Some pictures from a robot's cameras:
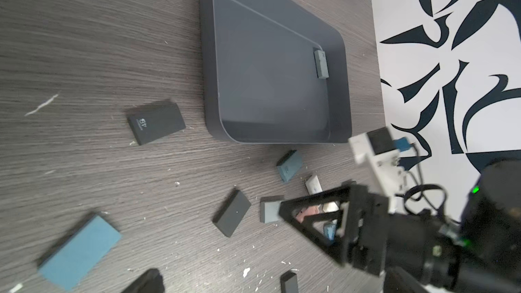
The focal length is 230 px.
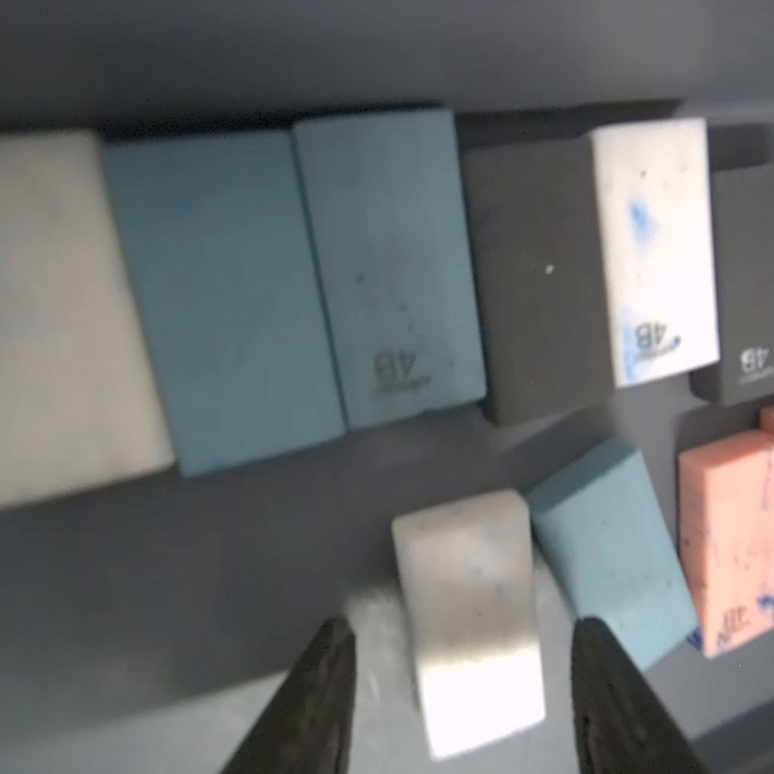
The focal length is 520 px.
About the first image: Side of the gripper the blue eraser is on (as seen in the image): left
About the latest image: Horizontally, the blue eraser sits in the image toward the right.
